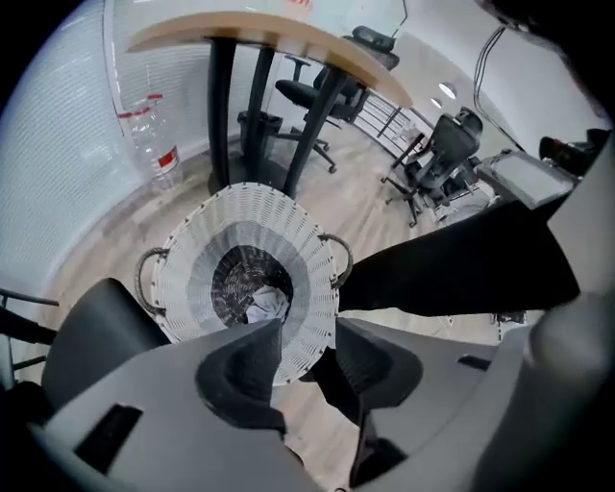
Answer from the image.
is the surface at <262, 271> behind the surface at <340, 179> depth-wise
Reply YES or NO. NO
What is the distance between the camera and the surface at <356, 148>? About 169 cm
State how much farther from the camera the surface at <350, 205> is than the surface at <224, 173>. About 58 cm
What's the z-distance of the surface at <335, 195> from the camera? About 112 cm
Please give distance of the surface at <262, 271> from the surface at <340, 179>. About 109 cm
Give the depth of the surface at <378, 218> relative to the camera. About 124 cm
